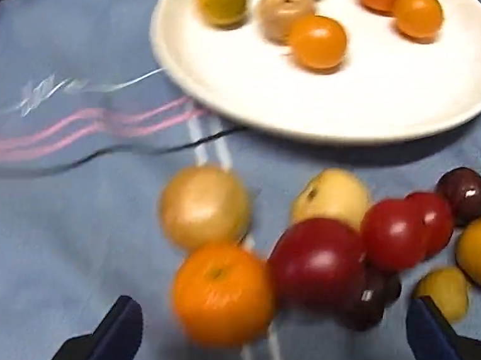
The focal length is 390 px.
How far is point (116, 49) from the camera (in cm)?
27.7
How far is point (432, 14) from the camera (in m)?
0.25
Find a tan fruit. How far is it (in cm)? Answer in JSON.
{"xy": [204, 203], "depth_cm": 17.6}
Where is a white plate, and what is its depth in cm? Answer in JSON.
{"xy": [397, 90], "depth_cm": 24.0}
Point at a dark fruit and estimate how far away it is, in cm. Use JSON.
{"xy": [460, 186], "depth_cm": 17.9}
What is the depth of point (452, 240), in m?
0.19
